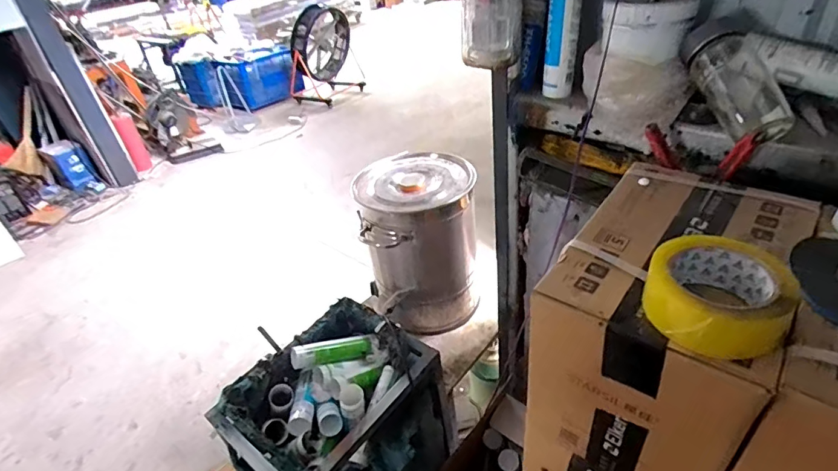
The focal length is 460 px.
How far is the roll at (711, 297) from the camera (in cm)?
40.7
